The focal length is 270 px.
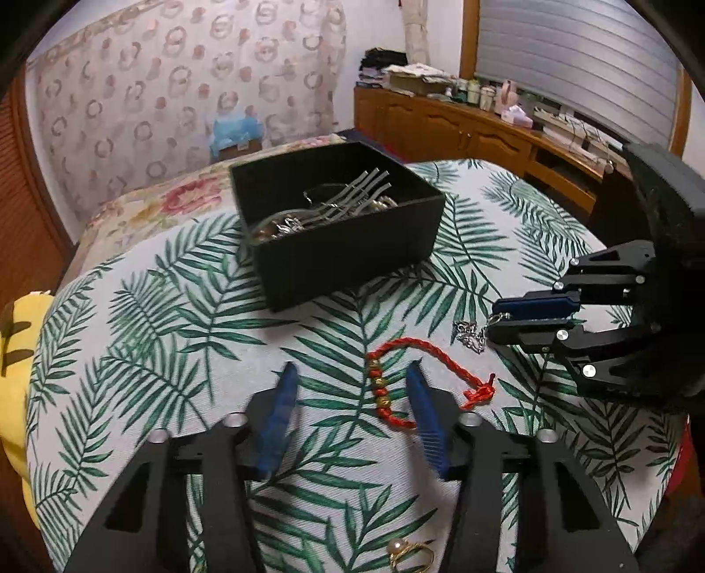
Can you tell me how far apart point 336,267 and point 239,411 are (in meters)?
0.100

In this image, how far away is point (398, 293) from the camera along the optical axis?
18.1cm

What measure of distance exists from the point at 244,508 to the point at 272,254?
0.375 feet

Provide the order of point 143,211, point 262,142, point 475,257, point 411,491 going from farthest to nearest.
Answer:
point 262,142 > point 143,211 > point 475,257 > point 411,491

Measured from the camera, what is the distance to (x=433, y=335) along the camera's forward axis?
6.30 inches

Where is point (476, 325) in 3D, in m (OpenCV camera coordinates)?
(0.082, 0.017, 0.164)

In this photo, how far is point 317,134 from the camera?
183.0 centimetres

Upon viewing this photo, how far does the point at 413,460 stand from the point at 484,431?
0.194 feet

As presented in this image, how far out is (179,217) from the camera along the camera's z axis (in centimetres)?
77.7

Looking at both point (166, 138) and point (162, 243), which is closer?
point (162, 243)

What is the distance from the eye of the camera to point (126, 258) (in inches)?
8.05

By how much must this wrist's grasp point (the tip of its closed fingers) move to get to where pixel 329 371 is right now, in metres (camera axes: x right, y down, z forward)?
(-0.012, 0.004, 0.014)

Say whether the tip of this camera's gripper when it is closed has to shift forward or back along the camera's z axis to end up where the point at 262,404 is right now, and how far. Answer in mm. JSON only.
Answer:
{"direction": "back", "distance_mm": 44}

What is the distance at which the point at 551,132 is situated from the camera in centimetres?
98.7

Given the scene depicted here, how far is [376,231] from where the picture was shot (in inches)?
6.09

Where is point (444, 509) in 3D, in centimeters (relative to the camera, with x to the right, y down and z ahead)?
(4.4, 10.0, 9.5)

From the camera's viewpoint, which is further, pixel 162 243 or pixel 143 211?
pixel 143 211

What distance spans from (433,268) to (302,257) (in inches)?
4.07

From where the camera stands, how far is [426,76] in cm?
115.8

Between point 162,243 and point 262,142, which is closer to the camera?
point 162,243

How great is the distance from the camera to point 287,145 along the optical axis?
1.170 meters

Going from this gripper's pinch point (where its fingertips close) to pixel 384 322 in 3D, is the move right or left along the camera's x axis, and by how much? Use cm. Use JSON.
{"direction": "right", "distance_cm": 2.0}

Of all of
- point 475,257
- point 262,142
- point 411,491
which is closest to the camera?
point 411,491

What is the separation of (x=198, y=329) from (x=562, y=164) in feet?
4.752

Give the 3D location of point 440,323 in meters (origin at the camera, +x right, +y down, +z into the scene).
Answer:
(0.056, 0.015, 0.165)

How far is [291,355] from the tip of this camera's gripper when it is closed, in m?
0.040

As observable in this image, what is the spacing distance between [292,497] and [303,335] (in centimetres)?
9.2
